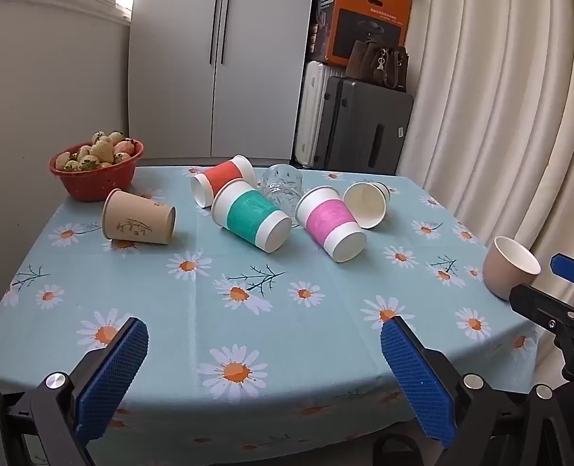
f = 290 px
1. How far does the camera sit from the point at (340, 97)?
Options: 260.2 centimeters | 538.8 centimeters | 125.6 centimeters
125.6 centimeters
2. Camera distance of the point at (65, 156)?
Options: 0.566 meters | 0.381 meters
0.381 meters
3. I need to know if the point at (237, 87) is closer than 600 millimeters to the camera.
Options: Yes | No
No
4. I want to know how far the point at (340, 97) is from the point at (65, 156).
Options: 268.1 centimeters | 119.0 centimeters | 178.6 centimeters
119.0 centimeters
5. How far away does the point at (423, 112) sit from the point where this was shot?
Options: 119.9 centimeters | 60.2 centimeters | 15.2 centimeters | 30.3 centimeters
119.9 centimeters
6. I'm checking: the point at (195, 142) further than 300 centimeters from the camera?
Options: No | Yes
No
